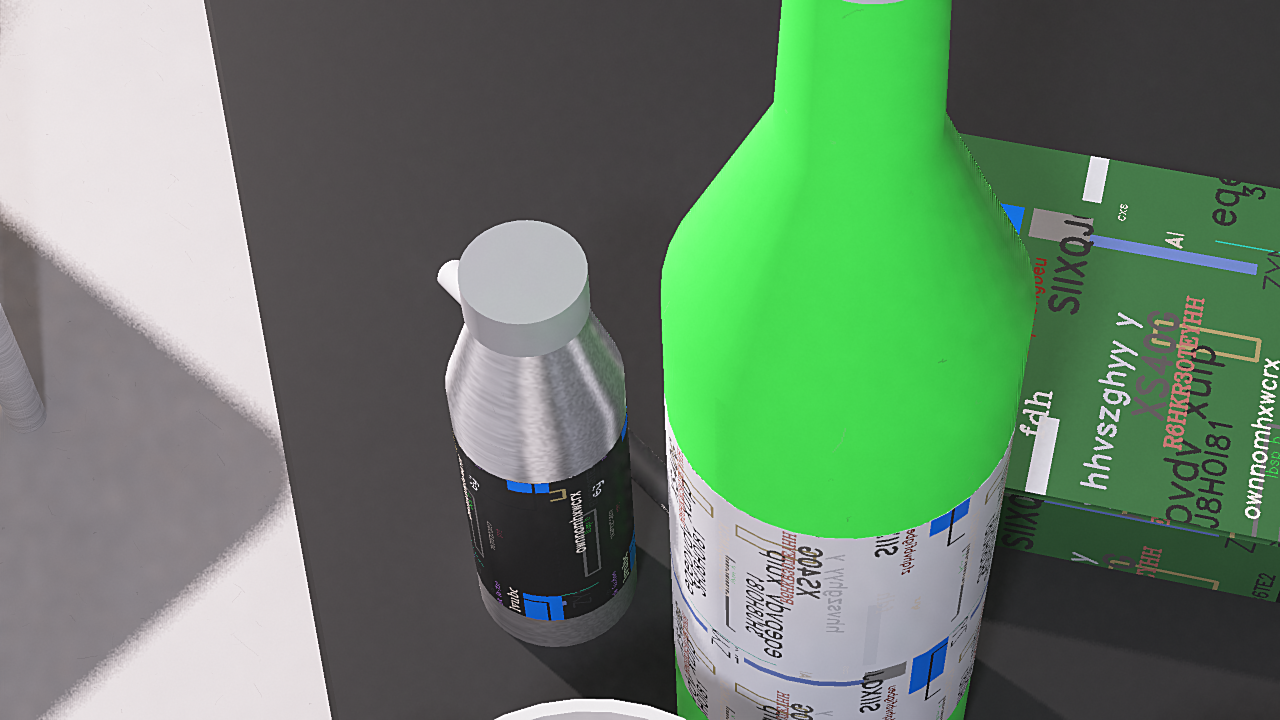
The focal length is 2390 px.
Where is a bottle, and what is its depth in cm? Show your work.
Pixel: (541, 438)
Endpoints: (454, 440), (627, 426)
Size in pixels = sqrt((627 - 454)**2 + (440 - 426)**2) = 174 px
Actual size ~ 4.3 cm
Distance from the camera = focal length * actual size / size in pixels = 2390 * 4.3 / 174 = 59.1 cm
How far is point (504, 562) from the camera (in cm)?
61.8
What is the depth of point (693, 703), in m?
0.597
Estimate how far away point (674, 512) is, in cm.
53.7
